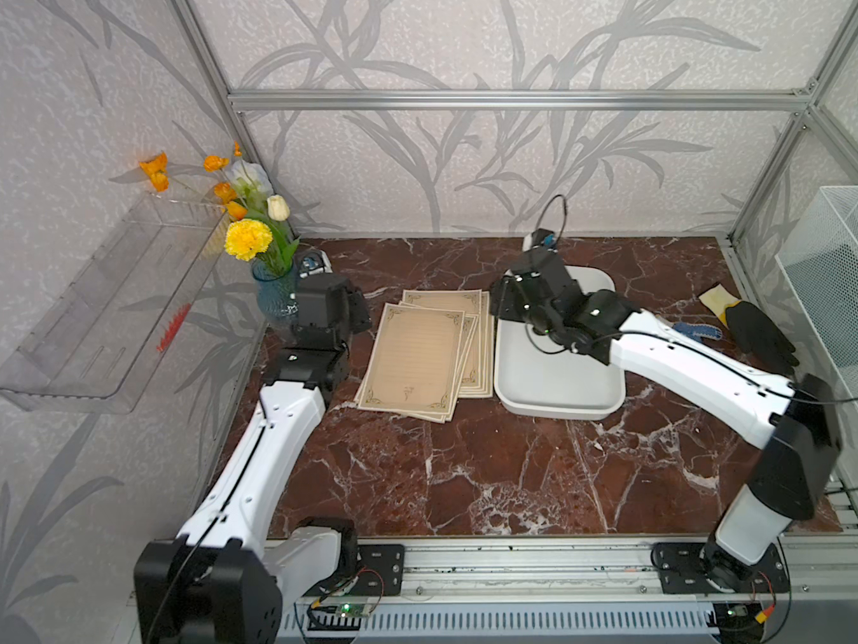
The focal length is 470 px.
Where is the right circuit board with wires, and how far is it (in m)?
(740, 625), 0.733 m
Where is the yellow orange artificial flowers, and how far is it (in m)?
(256, 231), 0.789 m
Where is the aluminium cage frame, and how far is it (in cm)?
(806, 103), 95.7 cm
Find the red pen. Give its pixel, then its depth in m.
(173, 328), 0.671 m
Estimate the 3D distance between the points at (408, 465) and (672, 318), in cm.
65.4
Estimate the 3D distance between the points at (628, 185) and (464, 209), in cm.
41.7
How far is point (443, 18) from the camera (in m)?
0.863
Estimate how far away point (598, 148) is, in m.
1.085
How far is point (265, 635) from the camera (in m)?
0.419
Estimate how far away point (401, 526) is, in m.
0.800
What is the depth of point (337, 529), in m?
0.654
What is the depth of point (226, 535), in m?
0.410
